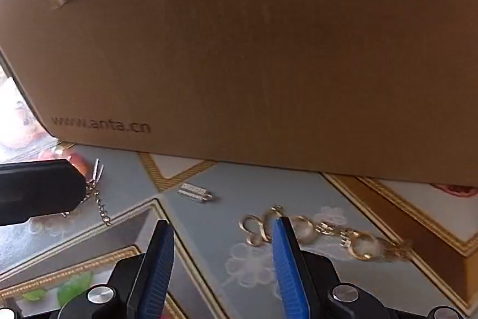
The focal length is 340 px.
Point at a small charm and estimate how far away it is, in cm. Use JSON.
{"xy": [200, 195], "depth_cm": 16.1}
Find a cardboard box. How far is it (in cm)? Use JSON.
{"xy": [421, 53], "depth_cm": 10.1}
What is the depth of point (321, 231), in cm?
14.1
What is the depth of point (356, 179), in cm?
15.9
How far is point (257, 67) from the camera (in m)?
0.13
